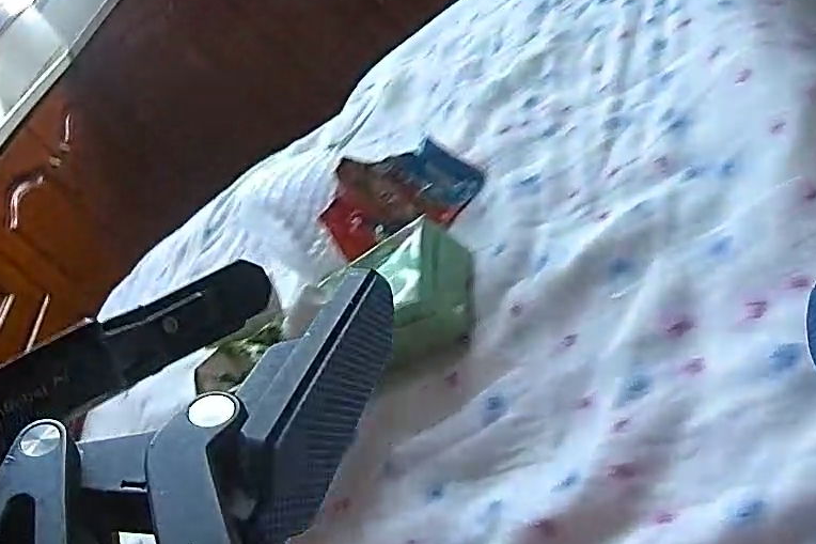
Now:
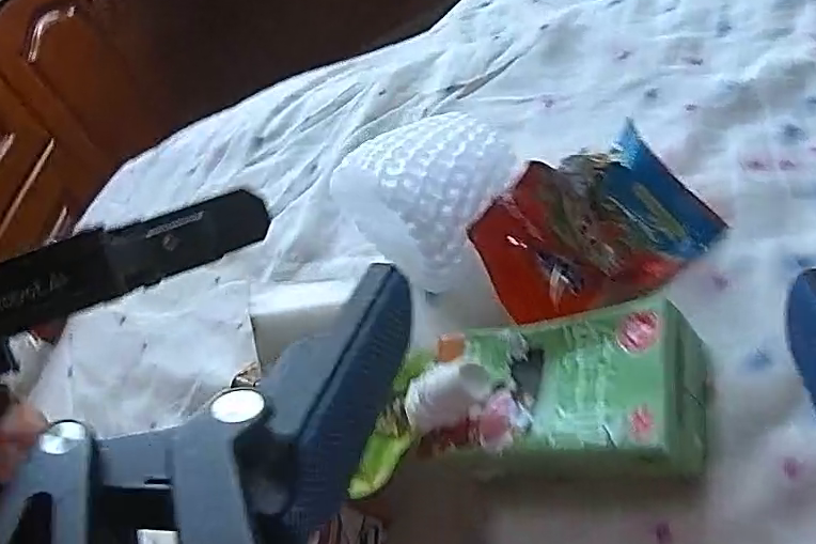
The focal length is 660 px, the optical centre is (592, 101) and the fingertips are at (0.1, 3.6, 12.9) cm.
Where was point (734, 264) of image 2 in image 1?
[489, 196]
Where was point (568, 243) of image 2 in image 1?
[377, 207]
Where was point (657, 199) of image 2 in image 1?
[440, 170]
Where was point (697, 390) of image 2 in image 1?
[462, 278]
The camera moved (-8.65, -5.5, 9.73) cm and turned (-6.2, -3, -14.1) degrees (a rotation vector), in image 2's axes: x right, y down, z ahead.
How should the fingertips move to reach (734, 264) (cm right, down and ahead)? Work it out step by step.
Same point in image 1: (489, 196)
Lens distortion: small
Without the rotation = (489, 196) rotated by (6.2, 3, 14.1) degrees = (513, 101)
Shift in x = 513 - 734 = -221 px
Pixels from centre = 513 - 592 = -79 px
Depth = (focal length · move right - pixels from centre · move ahead) / shift = (660 · (-8.65) - (-79) · 9.73) / (-221) = (-5709 - (-768.67)) / (-221) = -4940.33 / (-221) = 22.4 cm
Right of the camera ≈ 5.0 cm
Down from the camera ≈ 5.7 cm
Offset = (right, down, depth) - fingertips = (5.0, 5.7, 22.4) - (0.1, 3.6, 12.9) = (4.9, 2.1, 9.5) cm
If I closed now, would that point be between the fingertips? no
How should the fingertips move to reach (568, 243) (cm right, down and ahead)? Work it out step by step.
Same point in image 1: (377, 207)
Lens distortion: too large to triangulate
Depth by eye ≈ 22.2 cm
Right of the camera = (x - centre x) · depth / focal length = (568 - 592) · 22.2 / 660 = -0.8 cm
Down from the camera = (y - centre y) · depth / focal length = (243 - 101) · 22.2 / 660 = 4.8 cm
Offset = (right, down, depth) - fingertips = (-0.8, 4.8, 22.2) - (0.1, 3.6, 12.9) = (-0.9, 1.2, 9.3) cm
If I closed now, would that point be between the fingertips? no
